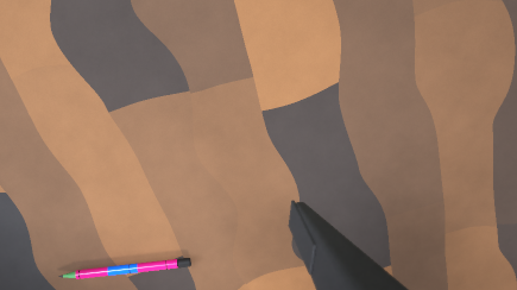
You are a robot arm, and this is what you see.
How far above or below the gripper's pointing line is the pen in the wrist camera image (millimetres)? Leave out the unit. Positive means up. -181
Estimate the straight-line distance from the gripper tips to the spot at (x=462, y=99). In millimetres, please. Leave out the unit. 322
